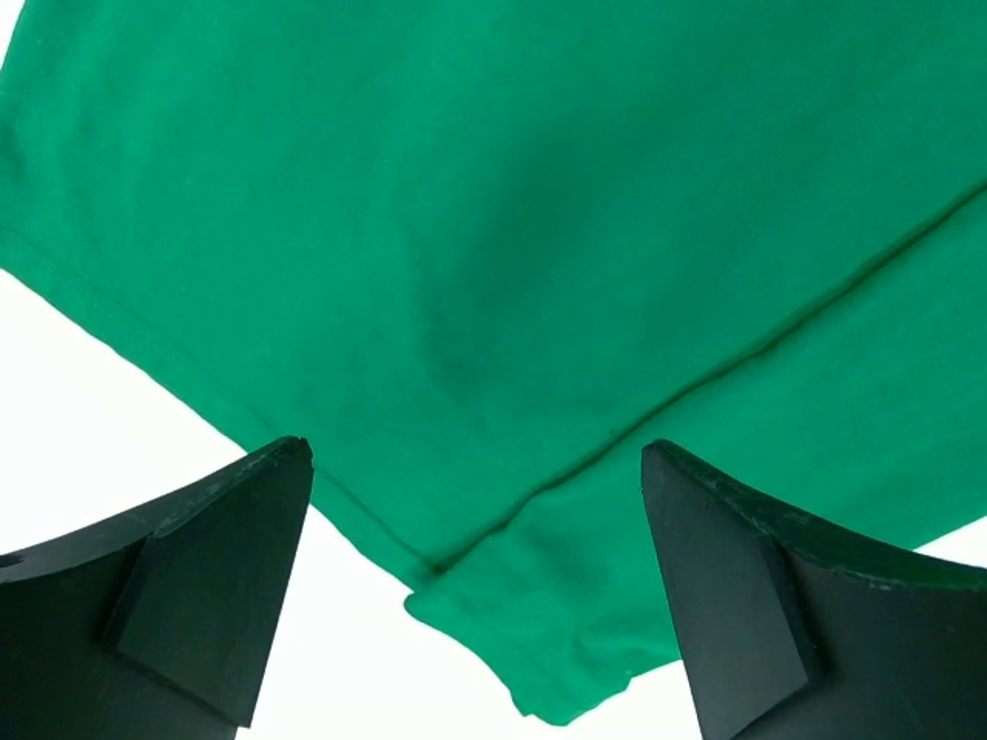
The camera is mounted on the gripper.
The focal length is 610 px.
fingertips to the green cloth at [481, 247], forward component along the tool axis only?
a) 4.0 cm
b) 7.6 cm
b
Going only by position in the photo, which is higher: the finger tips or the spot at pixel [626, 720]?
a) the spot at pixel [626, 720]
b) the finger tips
b
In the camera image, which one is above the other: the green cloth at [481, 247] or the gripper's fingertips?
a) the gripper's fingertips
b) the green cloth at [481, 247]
b
